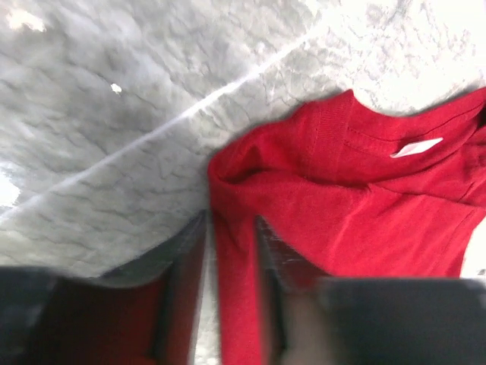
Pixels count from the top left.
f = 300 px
Stitching this image onto the right end of a panorama, would the red cloth located at (363, 212) sit nearer the stitch line than the far edge?
[A] yes [B] no
B
Should the operator aim the camera further left or right to frame the red cloth located at (363, 212) in the middle?
[A] right [B] left
A
